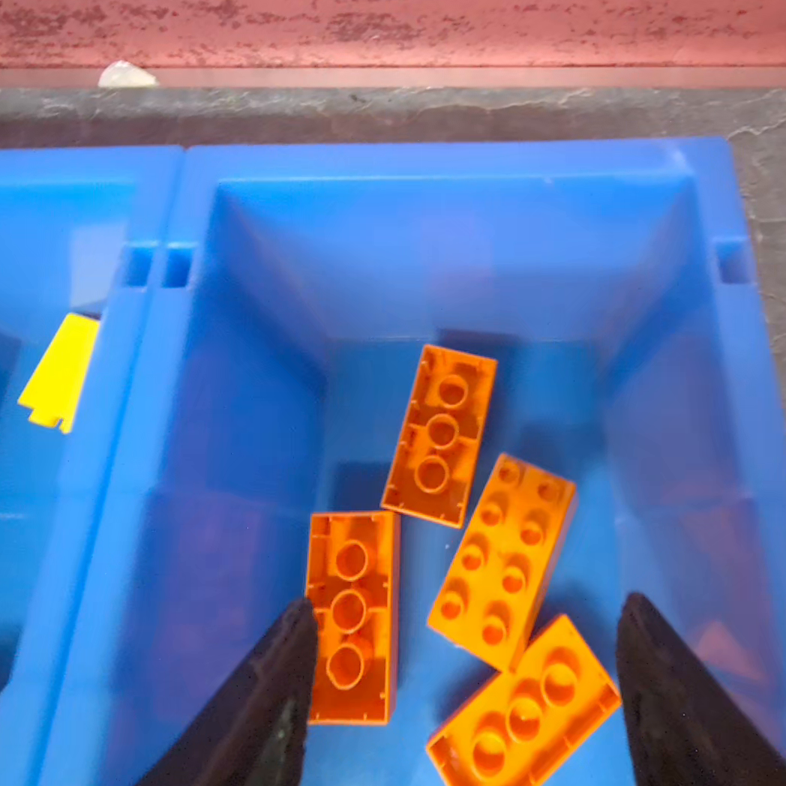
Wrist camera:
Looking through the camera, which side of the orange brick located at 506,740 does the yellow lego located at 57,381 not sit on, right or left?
right
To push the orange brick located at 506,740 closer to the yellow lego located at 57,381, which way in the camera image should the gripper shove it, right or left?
left
